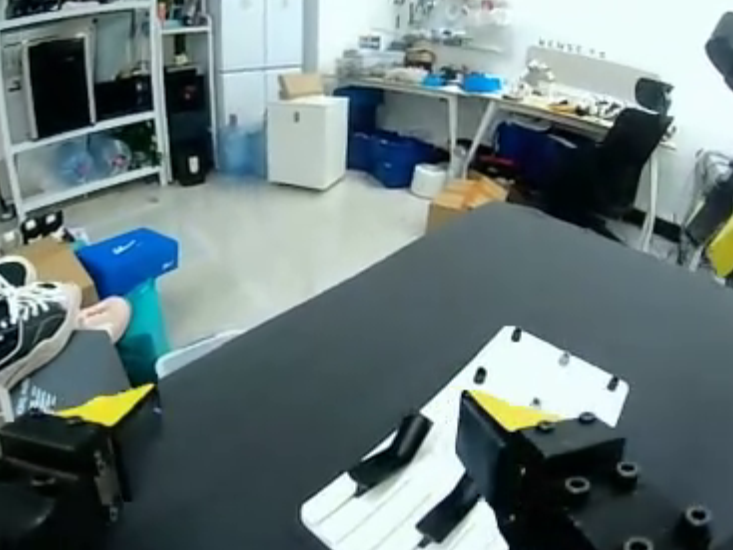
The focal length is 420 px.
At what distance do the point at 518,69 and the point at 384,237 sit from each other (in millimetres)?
1750

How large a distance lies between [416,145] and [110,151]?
88.78 inches

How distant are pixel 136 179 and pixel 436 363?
3280mm

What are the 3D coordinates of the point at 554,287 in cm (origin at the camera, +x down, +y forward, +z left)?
(2.0, 53.4, -25.6)

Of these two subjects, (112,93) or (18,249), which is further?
(112,93)

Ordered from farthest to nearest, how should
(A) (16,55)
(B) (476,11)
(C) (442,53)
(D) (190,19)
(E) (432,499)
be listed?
1. (C) (442,53)
2. (B) (476,11)
3. (D) (190,19)
4. (A) (16,55)
5. (E) (432,499)

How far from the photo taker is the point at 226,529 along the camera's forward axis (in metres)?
0.24

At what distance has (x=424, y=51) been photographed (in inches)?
124.43

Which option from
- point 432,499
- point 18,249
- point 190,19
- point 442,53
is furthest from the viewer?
point 442,53

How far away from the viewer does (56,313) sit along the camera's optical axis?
50.3 centimetres

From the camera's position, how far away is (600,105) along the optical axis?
2.29 metres

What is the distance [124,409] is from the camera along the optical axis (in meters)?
0.09

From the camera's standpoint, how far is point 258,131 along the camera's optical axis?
118.66 inches

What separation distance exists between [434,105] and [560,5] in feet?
4.38

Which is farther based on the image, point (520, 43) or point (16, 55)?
point (520, 43)

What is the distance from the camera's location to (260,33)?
287.7 centimetres

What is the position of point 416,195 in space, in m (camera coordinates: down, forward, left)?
(-0.557, 2.927, -0.357)

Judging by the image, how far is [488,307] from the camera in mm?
491

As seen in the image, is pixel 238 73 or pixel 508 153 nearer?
pixel 508 153

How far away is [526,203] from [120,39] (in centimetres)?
315.4

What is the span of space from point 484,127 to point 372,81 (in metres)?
0.98

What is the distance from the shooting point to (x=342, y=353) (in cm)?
41.3

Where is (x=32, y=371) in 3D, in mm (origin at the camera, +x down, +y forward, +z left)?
(151, 451, 465)
